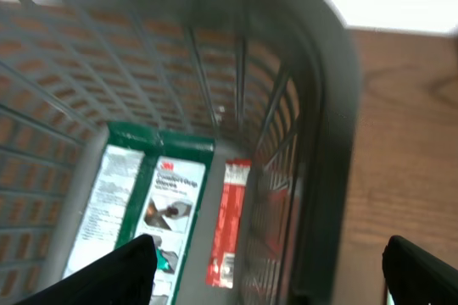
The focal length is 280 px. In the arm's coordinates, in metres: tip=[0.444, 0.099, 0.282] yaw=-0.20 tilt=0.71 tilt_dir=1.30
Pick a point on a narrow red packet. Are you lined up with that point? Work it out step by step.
Narrow red packet: at (219, 279)
Where the gripper would land if lowered straight down: (252, 230)
Error right in the image ≈ -0.039 m
Error up in the image ≈ -0.057 m
Image right, in the arm's axes = (cos(yaw), sin(yaw)) = (cos(-0.20), sin(-0.20)) = (0.980, -0.199)
Image up, in the arm's axes = (-sin(yaw), cos(yaw)) = (0.199, 0.980)
Move = error right · image right + error up · image up = -0.039 · (0.980, -0.199) + (-0.057) · (0.199, 0.980) = (-0.050, -0.048) m
Target = tip + move = (0.444, 0.099) + (-0.050, -0.048) = (0.394, 0.051) m
Distance to move = √((-0.050)² + (-0.048)²) = 0.069 m
Lined up (within 0.02 m)? 0.069 ≥ 0.02, so no
